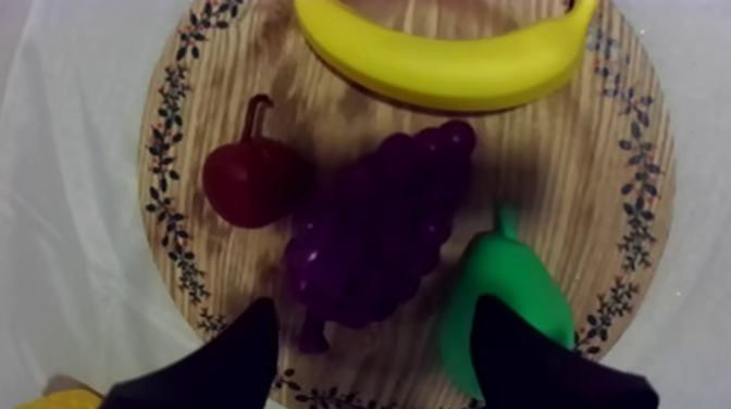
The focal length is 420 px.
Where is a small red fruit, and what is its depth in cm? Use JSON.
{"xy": [251, 180], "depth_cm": 20.2}
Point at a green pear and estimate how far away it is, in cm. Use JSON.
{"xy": [512, 273], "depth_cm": 19.0}
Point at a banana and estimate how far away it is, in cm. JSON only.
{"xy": [446, 61], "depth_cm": 19.0}
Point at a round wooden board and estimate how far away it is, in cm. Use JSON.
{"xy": [190, 272], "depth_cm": 26.2}
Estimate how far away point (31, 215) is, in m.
0.309
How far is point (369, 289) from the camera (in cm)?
20.3
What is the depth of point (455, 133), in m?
0.204
